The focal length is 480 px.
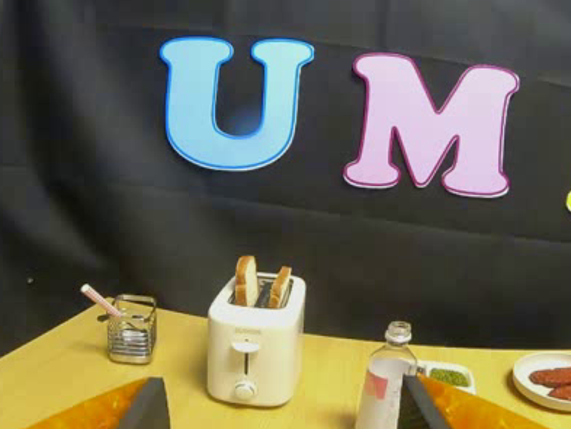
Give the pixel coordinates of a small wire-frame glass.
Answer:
(132, 329)

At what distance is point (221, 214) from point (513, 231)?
60.7 cm

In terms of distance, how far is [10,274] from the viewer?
96.9 centimetres

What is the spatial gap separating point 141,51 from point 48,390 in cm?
76.1

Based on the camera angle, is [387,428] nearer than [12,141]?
Yes

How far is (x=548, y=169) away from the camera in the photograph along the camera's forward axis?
89.8cm

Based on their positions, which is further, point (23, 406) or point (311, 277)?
point (311, 277)

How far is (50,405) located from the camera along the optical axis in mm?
534

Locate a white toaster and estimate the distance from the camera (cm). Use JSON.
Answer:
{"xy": [256, 345], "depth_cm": 58.4}

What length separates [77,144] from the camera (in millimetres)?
925

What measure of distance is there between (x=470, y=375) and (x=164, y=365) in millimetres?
498

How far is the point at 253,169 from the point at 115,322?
0.429m

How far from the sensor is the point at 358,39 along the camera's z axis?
0.889 m

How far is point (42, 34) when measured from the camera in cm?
89.5

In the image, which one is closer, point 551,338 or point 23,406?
point 23,406

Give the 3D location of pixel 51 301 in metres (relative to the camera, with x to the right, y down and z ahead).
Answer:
(-0.538, 0.235, 0.990)

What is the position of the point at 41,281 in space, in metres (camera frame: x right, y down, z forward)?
(-0.556, 0.180, 0.980)

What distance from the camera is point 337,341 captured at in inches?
34.97

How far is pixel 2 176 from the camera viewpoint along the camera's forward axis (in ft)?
3.076

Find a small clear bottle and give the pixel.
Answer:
[384,390]
